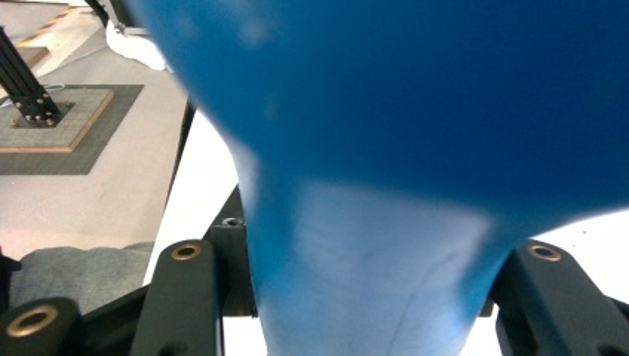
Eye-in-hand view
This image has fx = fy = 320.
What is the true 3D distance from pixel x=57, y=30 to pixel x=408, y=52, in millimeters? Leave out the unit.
2669

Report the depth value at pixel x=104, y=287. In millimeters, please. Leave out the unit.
301

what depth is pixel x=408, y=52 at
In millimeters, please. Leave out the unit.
37

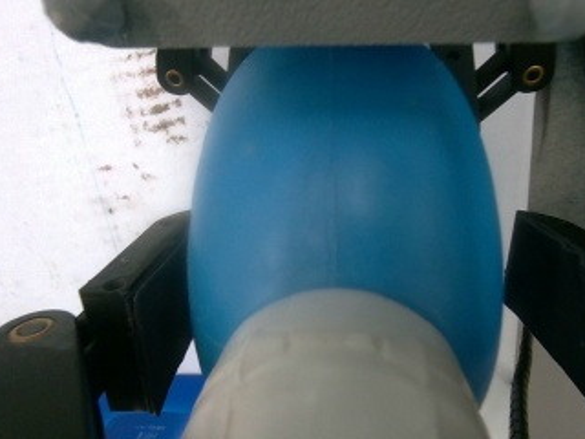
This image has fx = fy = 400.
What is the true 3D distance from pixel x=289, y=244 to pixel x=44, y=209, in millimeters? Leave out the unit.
295

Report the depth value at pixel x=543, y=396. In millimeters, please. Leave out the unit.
1034

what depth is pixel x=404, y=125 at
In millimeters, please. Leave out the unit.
82

